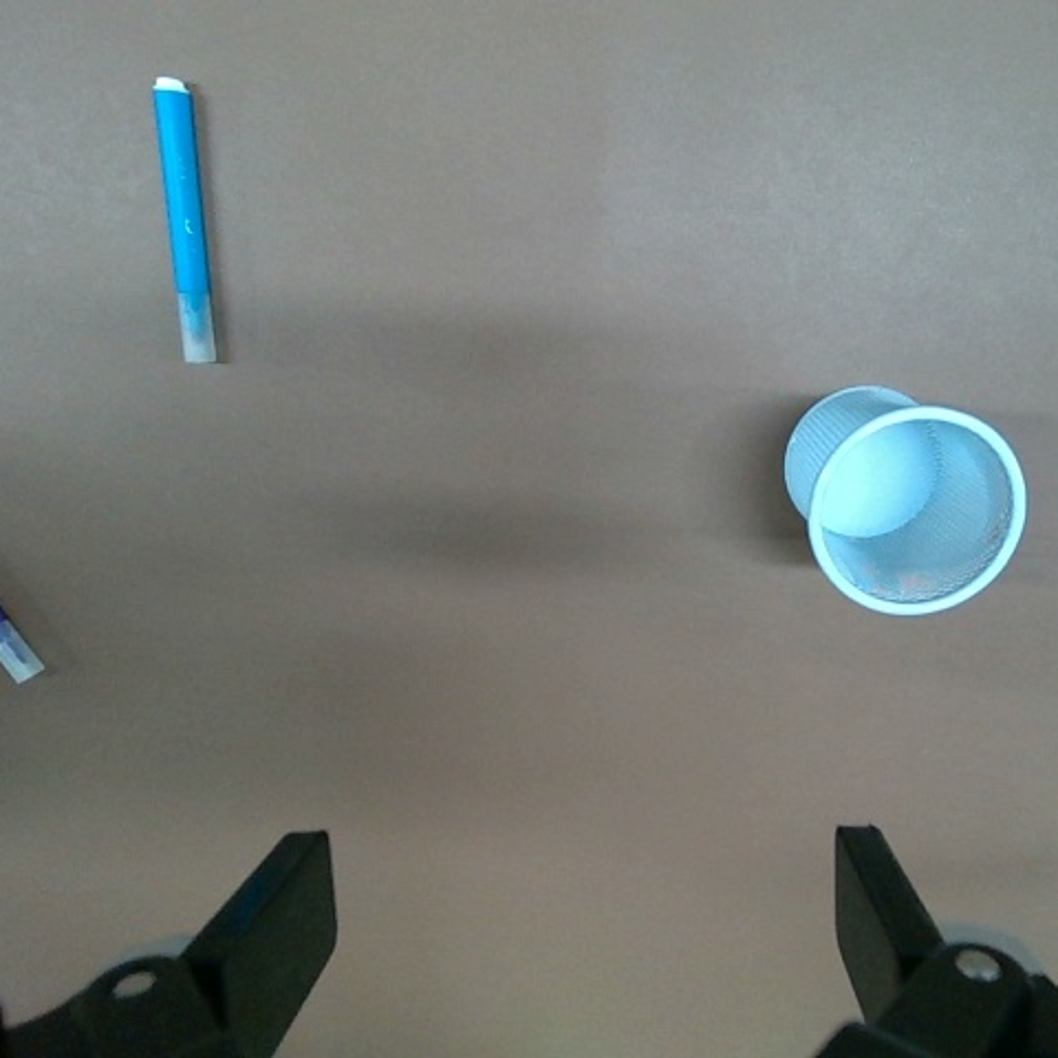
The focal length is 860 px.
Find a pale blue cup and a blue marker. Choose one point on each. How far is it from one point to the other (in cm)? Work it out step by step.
Pale blue cup: at (909, 490), depth ≈ 44.3 cm
Blue marker: at (168, 93), depth ≈ 39.5 cm
Offset across the image ≈ 40.4 cm
Depth offset = 44.3 - 39.5 = 4.8 cm
Total distance = sqrt(offset across the image^2 + depth offset^2) = sqrt(40.4^2 + 4.8^2) = 40.7 cm
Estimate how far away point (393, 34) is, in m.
0.395
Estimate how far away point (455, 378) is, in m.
0.441
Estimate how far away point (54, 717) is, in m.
0.513
